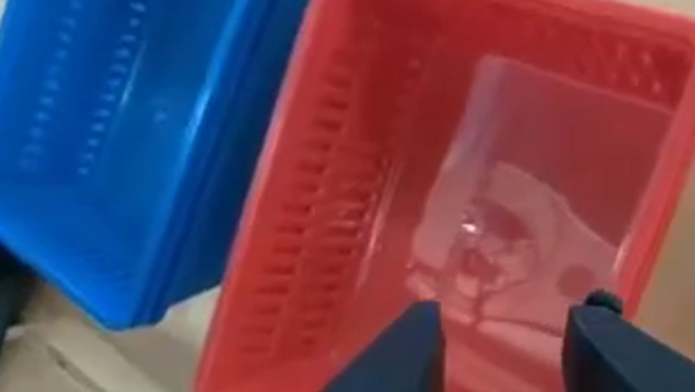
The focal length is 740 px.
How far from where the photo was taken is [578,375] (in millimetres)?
91

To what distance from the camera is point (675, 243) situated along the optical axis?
22.3 centimetres

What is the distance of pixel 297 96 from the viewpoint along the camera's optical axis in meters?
0.224

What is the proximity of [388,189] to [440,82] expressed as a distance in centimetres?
4.3

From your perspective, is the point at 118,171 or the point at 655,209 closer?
the point at 655,209

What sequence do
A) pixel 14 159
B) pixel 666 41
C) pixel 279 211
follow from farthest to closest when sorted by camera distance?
1. pixel 14 159
2. pixel 279 211
3. pixel 666 41

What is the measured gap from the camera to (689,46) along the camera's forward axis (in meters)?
0.166

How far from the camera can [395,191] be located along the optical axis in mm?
266

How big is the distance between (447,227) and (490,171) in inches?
1.02

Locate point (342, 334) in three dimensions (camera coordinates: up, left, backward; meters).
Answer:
(-0.051, 0.001, -0.270)

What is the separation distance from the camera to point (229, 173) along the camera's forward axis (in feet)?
0.882

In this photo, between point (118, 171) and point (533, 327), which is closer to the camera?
point (533, 327)

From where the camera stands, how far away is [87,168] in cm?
34.3

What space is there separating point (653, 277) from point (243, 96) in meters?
0.149

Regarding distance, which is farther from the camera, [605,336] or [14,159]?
[14,159]

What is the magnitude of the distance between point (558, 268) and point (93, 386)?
1.500 feet

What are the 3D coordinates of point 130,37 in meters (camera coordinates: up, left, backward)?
(0.070, 0.095, -0.338)

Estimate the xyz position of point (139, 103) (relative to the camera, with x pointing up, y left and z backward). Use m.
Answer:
(0.043, 0.095, -0.350)

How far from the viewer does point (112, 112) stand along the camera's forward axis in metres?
0.348

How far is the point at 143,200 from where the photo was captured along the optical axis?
1.074 ft

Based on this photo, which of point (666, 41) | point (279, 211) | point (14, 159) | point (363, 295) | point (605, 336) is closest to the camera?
point (605, 336)

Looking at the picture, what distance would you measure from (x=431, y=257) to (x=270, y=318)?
0.062 metres
